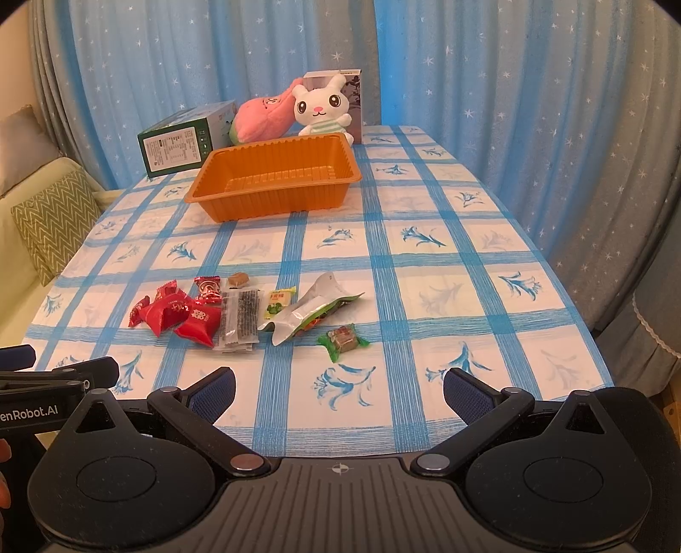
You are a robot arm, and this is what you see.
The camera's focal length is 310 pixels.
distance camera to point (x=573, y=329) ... 295 millimeters
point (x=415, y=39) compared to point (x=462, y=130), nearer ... point (x=415, y=39)
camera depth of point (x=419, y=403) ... 259 millimeters
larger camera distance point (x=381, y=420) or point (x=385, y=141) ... point (x=385, y=141)
